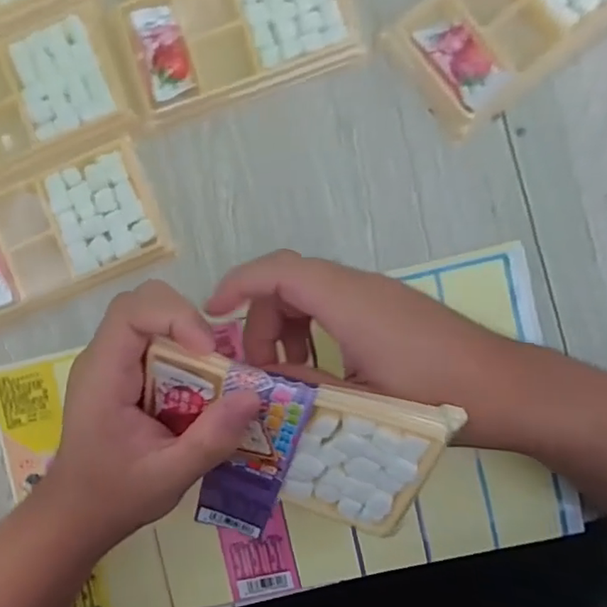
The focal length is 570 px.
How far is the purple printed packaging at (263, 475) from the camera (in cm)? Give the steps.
Opposite edges: (275, 374), (230, 529)
Real size ≈ 7.7 cm
Size in pixels = sqrt((275 - 230)^2 + (529 - 374)^2) = 161 px
Distance from the camera = focal length * real size / size in pixels = 570 * 7.7 / 161 = 27.3 cm
